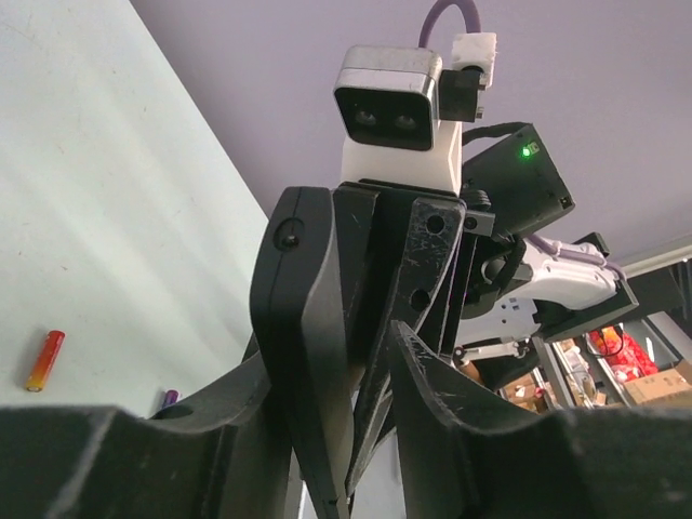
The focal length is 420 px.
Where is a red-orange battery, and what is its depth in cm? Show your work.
Position in the image: (39, 375)
Endpoints: (32, 391), (59, 331)
Span in pixels = √((59 − 32)² + (391 − 331)²) = 66 px
Real span ≈ 4.3 cm
Depth = focal length × real span ÷ span in pixels = 420 × 4.3 ÷ 66 = 27.4 cm
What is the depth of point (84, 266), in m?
0.352
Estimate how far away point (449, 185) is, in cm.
20.0
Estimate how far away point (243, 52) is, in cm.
65.2
